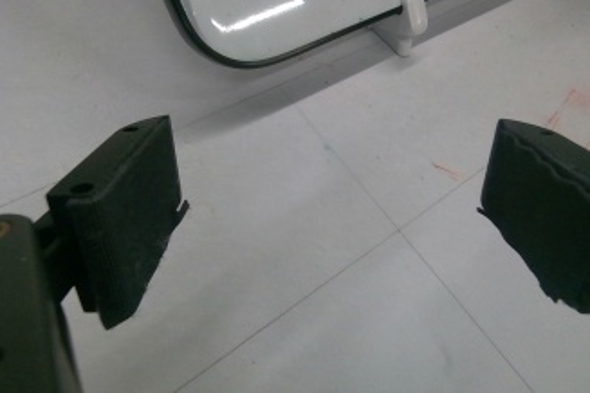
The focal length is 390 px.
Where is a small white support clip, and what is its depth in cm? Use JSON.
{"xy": [405, 26], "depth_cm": 20.6}
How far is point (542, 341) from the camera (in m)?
0.154
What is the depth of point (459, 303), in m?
0.156
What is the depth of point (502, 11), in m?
0.260
